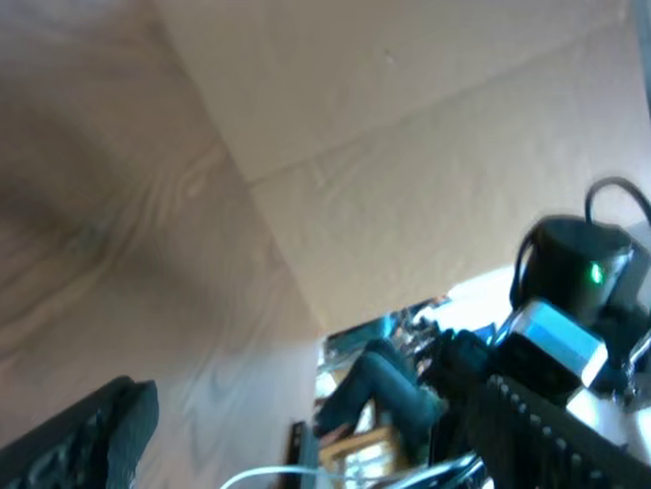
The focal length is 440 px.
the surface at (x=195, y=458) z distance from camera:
0.463 m.
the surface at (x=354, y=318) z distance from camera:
1.056 m.
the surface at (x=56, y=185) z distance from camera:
0.414 m.
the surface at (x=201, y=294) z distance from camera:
0.595 m.
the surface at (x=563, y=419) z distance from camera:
0.073 m.
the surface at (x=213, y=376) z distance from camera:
0.551 m.
